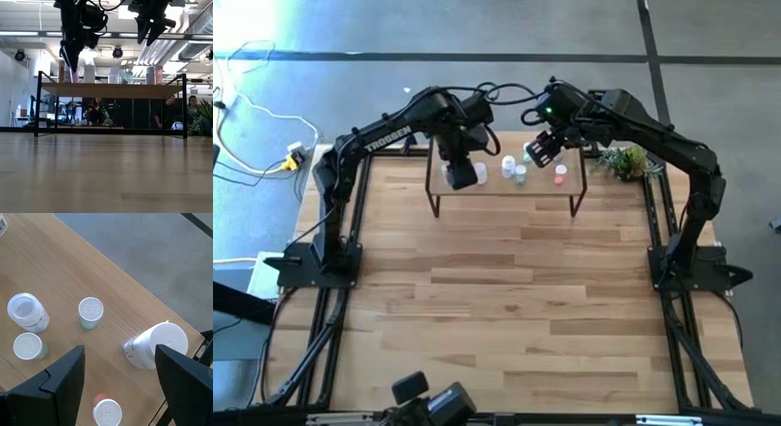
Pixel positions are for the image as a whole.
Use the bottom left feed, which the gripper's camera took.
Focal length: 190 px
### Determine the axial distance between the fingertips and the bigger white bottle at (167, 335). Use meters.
roughly 0.069 meters

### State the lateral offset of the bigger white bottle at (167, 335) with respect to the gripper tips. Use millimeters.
48 millimeters to the right

